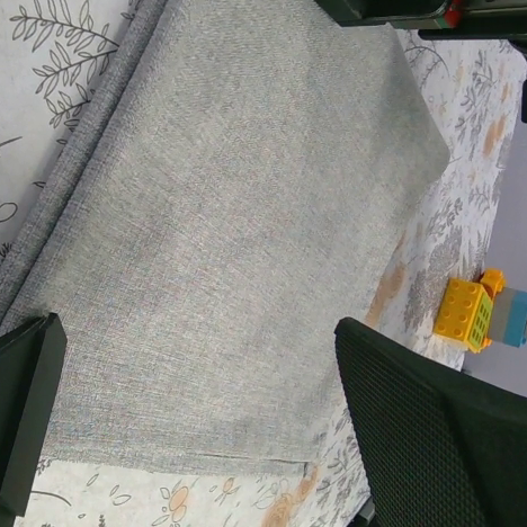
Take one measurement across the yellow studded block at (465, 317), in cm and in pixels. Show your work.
Actual span ≈ 6.3 cm
Edge pixels: (458, 340), (476, 283)
Span in pixels = √((476 − 458)² + (340 − 283)²) = 60 px
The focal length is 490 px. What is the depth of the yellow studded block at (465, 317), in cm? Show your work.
Depth = focal length × actual span / span in pixels = 490 × 6.3 / 60 = 51.5 cm
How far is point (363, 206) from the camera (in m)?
0.300
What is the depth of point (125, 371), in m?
0.181
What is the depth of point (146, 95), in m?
0.158
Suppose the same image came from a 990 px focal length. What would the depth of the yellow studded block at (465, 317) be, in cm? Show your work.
Depth = focal length × actual span / span in pixels = 990 × 6.3 / 60 = 104.0 cm
